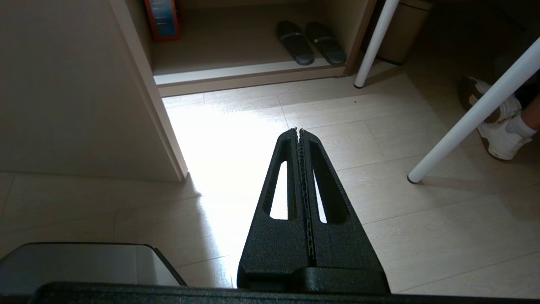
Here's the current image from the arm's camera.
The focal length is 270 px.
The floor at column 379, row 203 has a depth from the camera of 878 millimeters.
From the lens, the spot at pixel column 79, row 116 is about 610 millimeters away.
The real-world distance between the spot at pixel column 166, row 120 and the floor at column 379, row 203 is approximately 689 millimeters.
